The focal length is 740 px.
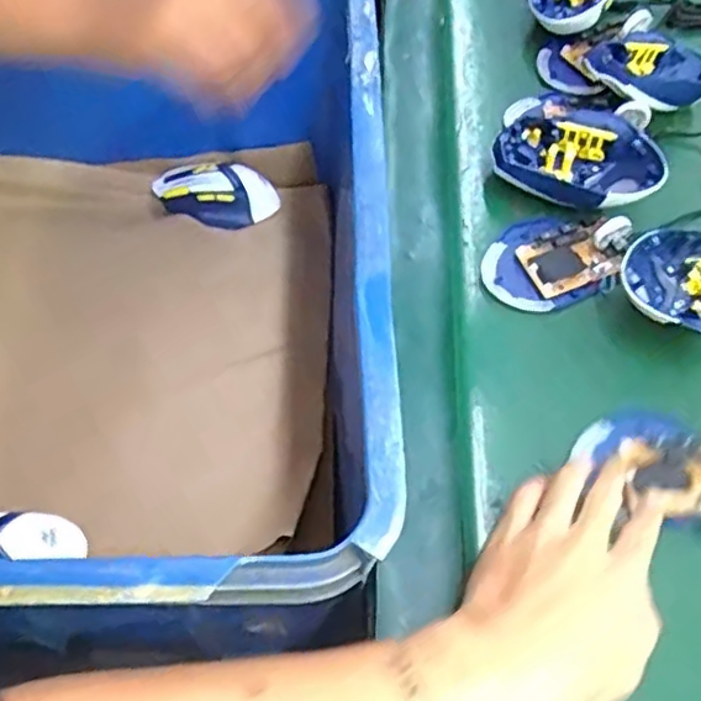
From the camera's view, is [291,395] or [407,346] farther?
[291,395]

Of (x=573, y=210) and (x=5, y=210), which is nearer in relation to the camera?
(x=573, y=210)

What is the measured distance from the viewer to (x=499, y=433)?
459 millimetres

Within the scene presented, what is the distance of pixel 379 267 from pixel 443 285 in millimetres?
85

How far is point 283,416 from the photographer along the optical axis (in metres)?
0.60

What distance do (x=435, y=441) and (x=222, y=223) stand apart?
0.36m

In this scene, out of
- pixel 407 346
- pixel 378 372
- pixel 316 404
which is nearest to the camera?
pixel 378 372

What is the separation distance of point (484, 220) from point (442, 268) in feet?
0.18

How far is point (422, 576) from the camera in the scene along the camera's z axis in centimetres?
41.3

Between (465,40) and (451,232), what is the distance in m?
0.22

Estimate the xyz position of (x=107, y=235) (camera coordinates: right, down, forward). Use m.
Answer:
(-0.232, -0.111, 0.705)

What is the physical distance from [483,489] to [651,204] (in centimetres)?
26.9

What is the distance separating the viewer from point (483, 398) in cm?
47.3

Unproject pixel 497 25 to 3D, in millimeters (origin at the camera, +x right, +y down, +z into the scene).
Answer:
(132, -291, 660)

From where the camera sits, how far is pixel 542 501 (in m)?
0.40

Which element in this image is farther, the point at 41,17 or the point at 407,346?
the point at 41,17

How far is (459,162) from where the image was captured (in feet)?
1.87

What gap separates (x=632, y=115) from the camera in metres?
0.56

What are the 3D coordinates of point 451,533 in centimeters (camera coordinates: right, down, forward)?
(5.8, 10.6, 42.6)

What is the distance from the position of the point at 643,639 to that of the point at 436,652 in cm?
11.2

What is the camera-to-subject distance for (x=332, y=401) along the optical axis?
0.60m

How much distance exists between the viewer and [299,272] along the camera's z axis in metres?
0.69

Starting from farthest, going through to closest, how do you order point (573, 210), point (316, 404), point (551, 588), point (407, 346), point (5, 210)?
point (5, 210)
point (316, 404)
point (573, 210)
point (407, 346)
point (551, 588)
